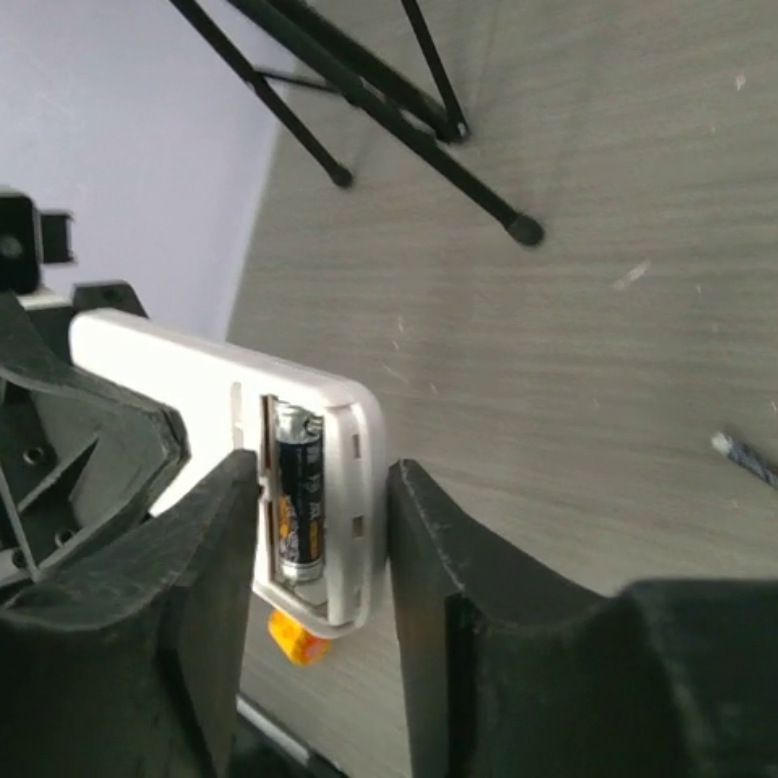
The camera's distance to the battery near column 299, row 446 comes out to 14 centimeters.
